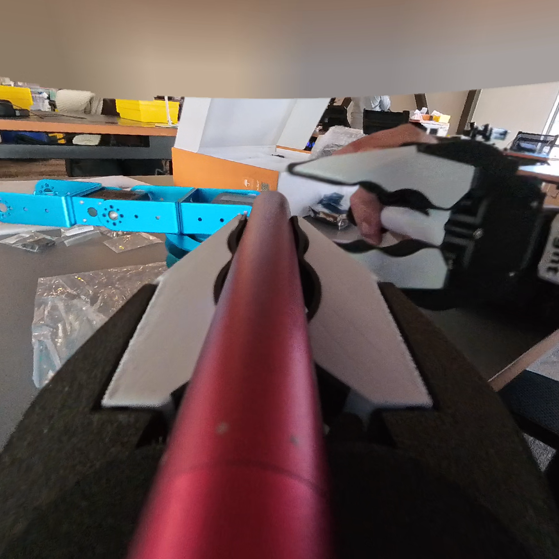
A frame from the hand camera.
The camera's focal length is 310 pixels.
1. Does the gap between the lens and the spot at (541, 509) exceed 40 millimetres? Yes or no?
yes
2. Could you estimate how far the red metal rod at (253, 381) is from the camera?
Roughly 53 millimetres.
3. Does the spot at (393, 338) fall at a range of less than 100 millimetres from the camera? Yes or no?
yes
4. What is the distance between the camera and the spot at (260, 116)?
711 millimetres or so.
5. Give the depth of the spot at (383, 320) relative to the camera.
Estimated at 84 millimetres.
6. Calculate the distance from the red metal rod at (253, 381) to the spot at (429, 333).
Around 50 millimetres.
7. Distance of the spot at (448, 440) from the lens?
61 millimetres from the camera.
